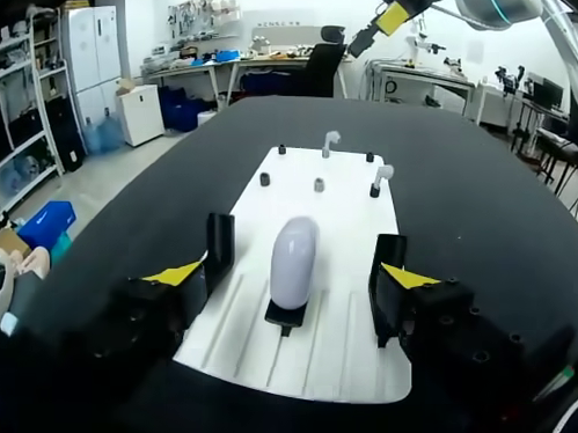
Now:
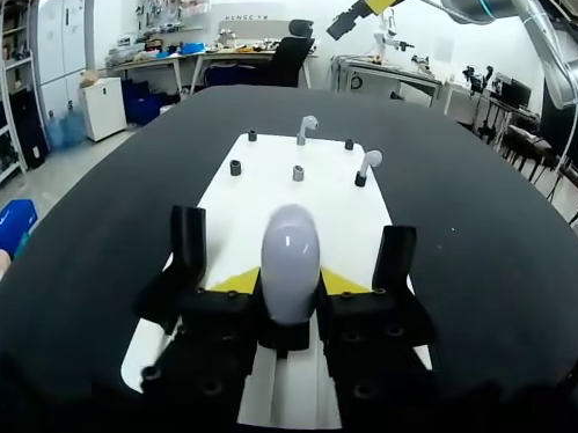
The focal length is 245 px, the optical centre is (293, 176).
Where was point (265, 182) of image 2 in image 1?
[289, 193]
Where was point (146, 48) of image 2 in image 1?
[181, 56]
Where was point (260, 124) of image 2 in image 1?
[289, 137]
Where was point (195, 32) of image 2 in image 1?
[229, 40]
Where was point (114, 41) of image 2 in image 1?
[148, 49]
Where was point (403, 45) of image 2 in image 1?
[435, 48]
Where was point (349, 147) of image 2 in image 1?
[370, 160]
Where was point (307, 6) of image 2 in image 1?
[337, 11]
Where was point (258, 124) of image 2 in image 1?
[288, 137]
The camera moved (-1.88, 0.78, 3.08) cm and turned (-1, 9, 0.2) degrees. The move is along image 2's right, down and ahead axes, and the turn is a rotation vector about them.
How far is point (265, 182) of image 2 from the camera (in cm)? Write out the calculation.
Same point in image 1: (289, 193)
Lens distortion: small
Without the rotation = (289, 193) rotated by (1, -9, -0.2) degrees = (250, 189)
Shift in x = 250 - 265 = -15 px
Pixels from centre = 250 - 293 = -43 px
Depth = (focal length * move right - pixels from centre * move ahead) / shift = (245 * (-1.88) - (-43) * 3.08) / (-15) = (-460.6 - (-132.44)) / (-15) = -328.16 / (-15) = 21.9 cm
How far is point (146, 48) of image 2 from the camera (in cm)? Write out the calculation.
Same point in image 1: (181, 56)
Lens distortion: too large to triangulate
Depth ~ 253.5 cm
